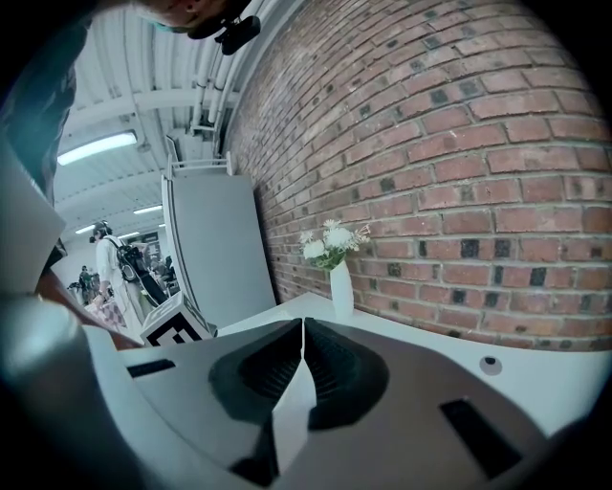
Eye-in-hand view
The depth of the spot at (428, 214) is 27.3 cm.
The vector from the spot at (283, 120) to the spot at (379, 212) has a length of 66.7 cm.
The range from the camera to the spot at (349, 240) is 37.9 cm.
